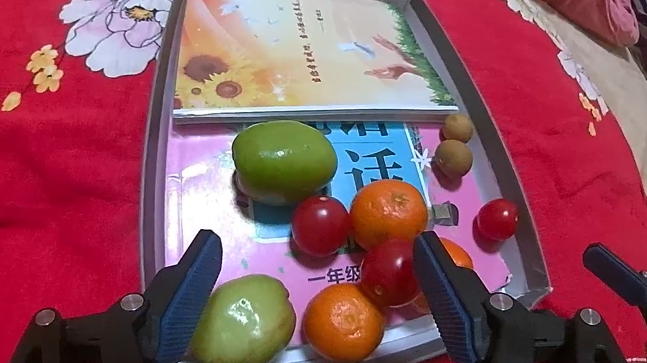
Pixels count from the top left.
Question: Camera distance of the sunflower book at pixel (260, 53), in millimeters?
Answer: 224 mm.

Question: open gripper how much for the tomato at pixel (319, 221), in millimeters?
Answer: 29 mm.

